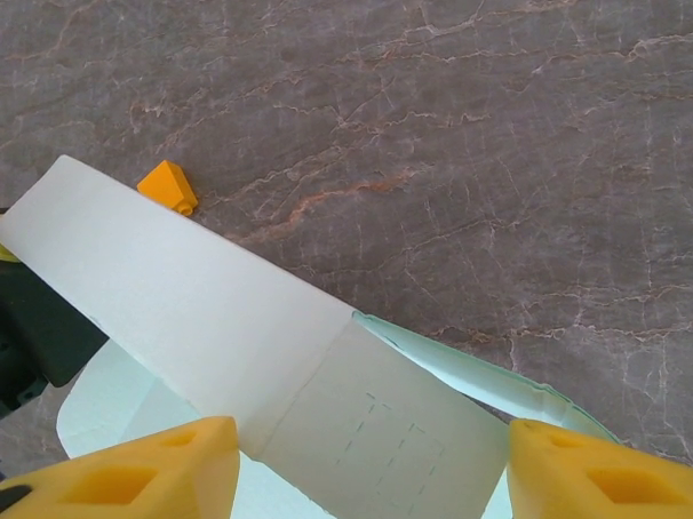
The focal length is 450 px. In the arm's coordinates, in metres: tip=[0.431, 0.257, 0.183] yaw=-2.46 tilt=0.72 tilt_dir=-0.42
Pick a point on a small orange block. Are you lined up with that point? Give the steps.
Small orange block: at (166, 185)
Where the gripper would land if it went straight down: (372, 438)
Error right in the picture ≈ -0.215 m
Error up in the picture ≈ 0.136 m
Picture right, in the arm's axes = (cos(yaw), sin(yaw)) = (cos(-2.46), sin(-2.46)) = (-0.777, -0.630)
Picture up, in the arm's axes = (-sin(yaw), cos(yaw)) = (0.630, -0.777)
Move = error right × picture right + error up × picture up = -0.215 × (-0.777, -0.630) + 0.136 × (0.630, -0.777) = (0.253, 0.030) m
Goal = tip + move = (0.431, 0.257) + (0.253, 0.030) = (0.684, 0.287) m
Distance to move = √(0.253² + 0.030²) = 0.255 m
Lined up (within 0.02 m)? 0.255 ≥ 0.02, so no
